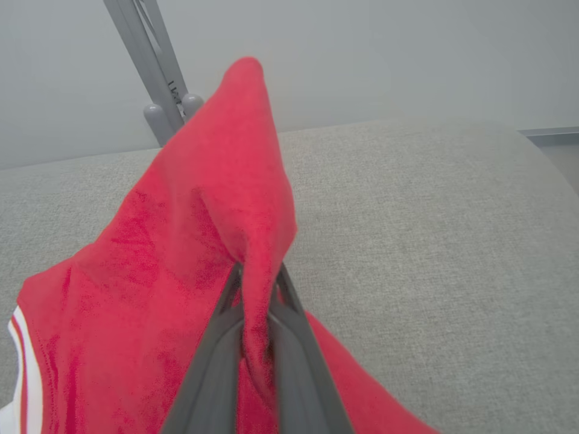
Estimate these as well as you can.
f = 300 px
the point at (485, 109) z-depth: 66 cm
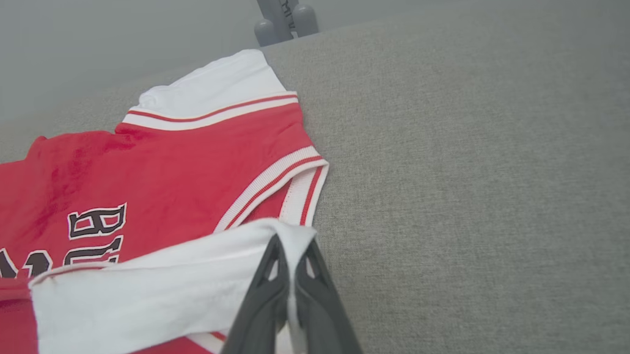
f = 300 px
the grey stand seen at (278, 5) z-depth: 55 cm
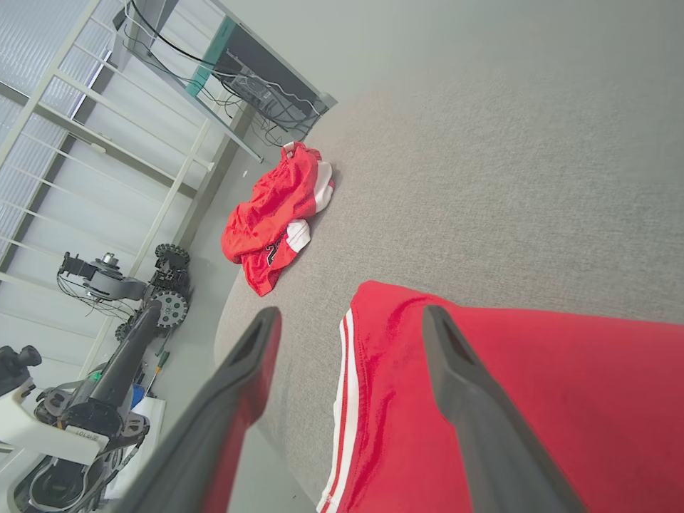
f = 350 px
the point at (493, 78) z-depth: 31 cm
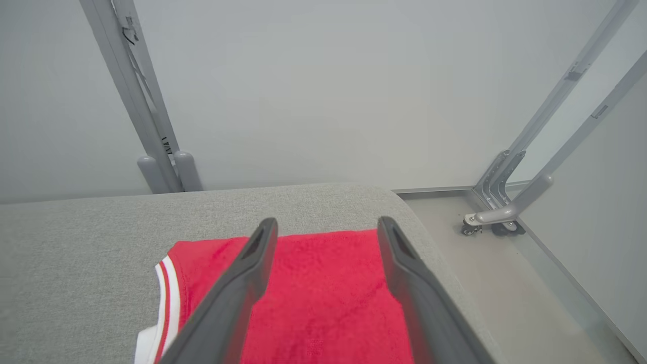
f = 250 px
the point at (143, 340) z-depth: 20 cm
